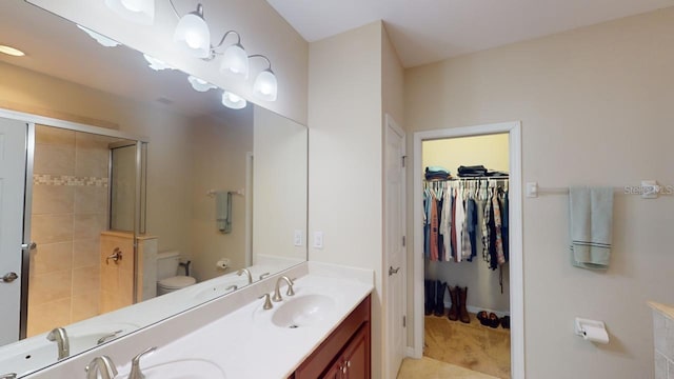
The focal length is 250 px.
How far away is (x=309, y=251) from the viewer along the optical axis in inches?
73.2

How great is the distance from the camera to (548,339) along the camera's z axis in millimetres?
1830

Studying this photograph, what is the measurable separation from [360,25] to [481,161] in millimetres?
2340

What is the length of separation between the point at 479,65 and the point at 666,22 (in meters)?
1.05

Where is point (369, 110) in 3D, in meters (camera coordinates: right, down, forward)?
(0.22, -0.53, 1.67)

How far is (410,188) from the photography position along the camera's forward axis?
230 cm

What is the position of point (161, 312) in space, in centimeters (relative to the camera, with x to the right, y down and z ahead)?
(-71, 50, 100)

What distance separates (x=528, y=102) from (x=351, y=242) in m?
1.73

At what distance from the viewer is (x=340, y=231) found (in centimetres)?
176

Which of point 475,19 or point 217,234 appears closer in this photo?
point 217,234

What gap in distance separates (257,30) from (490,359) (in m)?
3.14

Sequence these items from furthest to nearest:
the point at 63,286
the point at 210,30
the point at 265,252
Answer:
the point at 265,252 → the point at 210,30 → the point at 63,286

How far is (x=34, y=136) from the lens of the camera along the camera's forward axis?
2.45ft

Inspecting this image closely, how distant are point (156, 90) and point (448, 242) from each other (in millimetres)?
2848

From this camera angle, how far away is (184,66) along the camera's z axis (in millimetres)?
1087

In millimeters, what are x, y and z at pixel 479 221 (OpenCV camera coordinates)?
(1635, 368, 2852)

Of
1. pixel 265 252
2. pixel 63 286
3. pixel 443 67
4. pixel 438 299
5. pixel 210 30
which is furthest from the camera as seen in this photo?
pixel 438 299

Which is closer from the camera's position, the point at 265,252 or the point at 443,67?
the point at 265,252

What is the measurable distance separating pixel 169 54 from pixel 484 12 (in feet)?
6.10

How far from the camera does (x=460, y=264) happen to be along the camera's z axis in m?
3.17

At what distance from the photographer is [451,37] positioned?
1882 mm

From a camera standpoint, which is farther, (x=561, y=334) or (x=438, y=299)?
(x=438, y=299)

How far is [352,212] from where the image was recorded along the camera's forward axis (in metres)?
1.72
